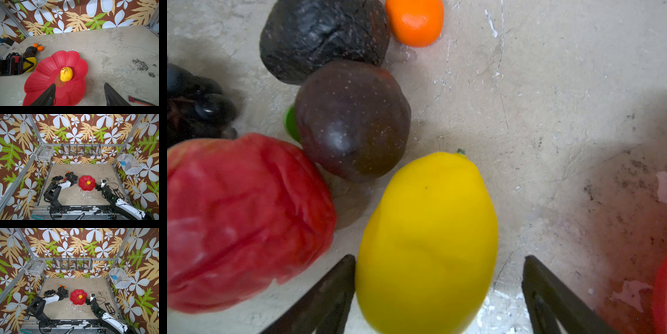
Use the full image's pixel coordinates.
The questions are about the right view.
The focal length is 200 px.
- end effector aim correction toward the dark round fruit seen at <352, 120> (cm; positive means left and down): [3.8, -6.2]
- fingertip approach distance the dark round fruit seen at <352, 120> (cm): 2.4
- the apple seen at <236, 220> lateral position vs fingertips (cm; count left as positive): 7.5
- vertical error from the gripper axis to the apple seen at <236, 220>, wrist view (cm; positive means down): -3.5
